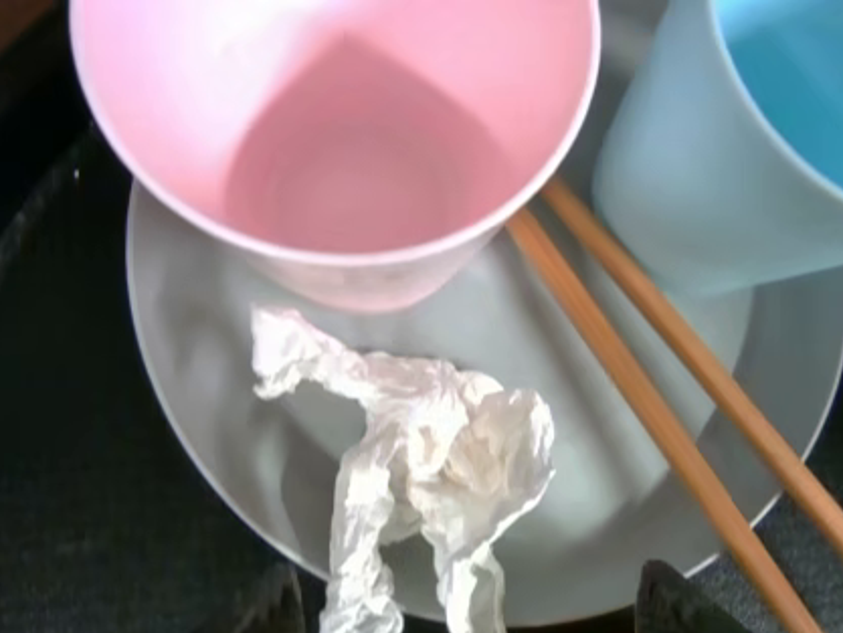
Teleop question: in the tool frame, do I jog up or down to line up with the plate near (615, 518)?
down
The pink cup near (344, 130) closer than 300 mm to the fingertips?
yes
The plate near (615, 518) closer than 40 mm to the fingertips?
no
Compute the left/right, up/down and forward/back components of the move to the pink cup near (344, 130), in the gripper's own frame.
35 mm left; 51 mm up; 119 mm forward
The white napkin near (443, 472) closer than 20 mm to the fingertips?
no
